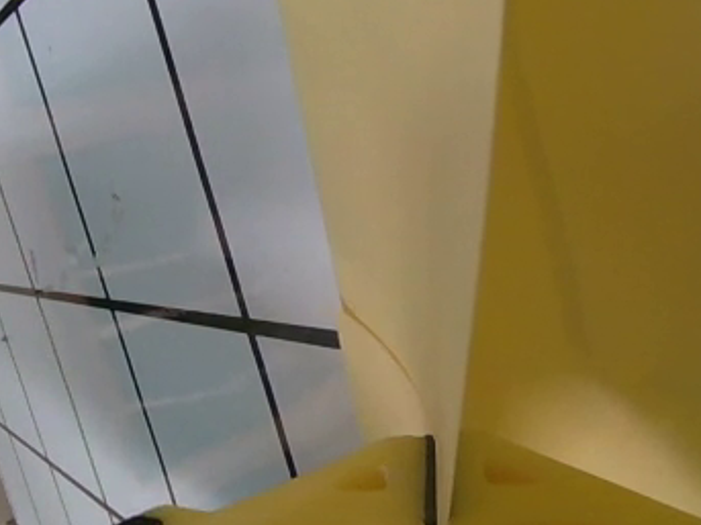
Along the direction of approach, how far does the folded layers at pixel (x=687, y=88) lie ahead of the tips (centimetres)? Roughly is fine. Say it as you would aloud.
one centimetre

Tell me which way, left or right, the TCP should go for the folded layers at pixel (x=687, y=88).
right

